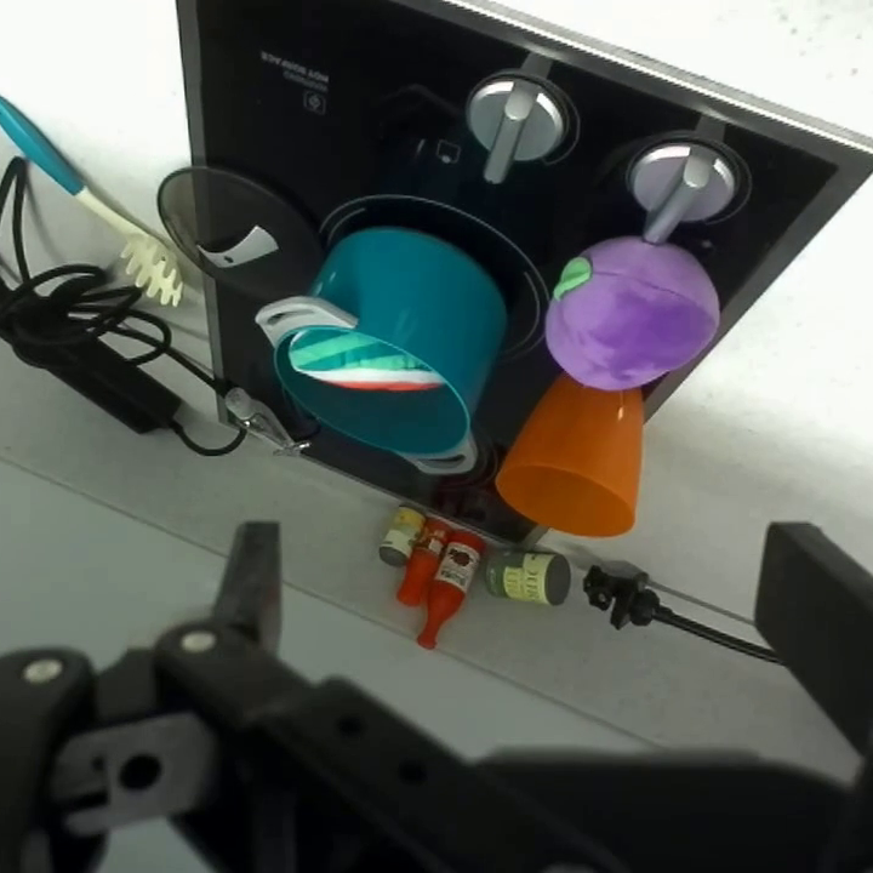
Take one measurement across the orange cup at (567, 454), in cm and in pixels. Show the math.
Physical size ≈ 7.1 cm
Edge pixels: (511, 443), (641, 469)
Size in pixels = √((641 − 511)² + (469 − 443)²) = 133 px
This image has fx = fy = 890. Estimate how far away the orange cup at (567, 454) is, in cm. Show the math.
Depth = focal length × physical size ÷ size in pixels = 890 × 7.1 ÷ 133 = 47.5 cm
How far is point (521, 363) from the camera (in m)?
0.537
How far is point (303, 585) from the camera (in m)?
0.803
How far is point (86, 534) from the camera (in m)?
0.808
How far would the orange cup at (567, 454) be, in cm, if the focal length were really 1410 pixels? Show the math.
Depth = focal length × physical size ÷ size in pixels = 1410 × 7.1 ÷ 133 = 75.3 cm
